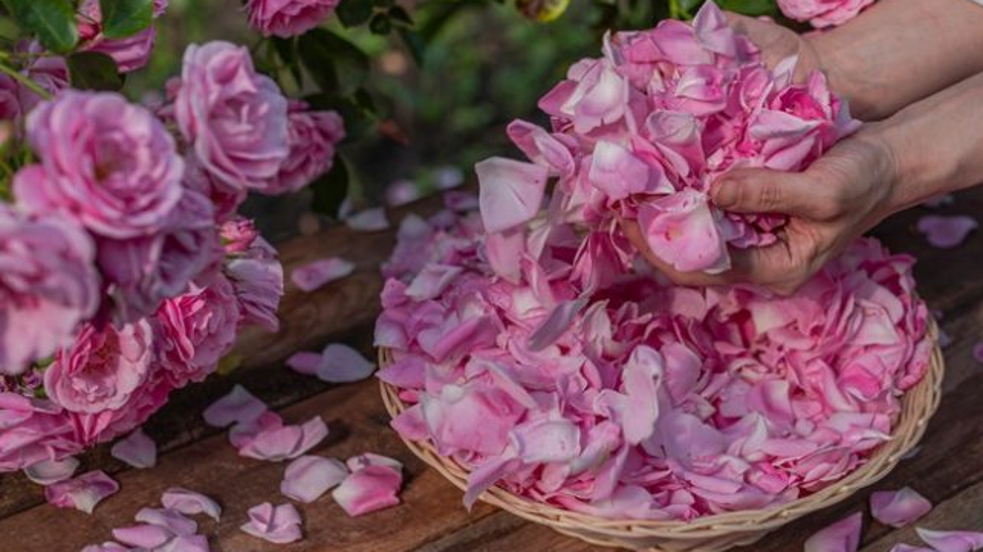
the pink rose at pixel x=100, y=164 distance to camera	1.03 m
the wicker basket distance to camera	1.28 m
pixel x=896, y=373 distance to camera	1.42 m
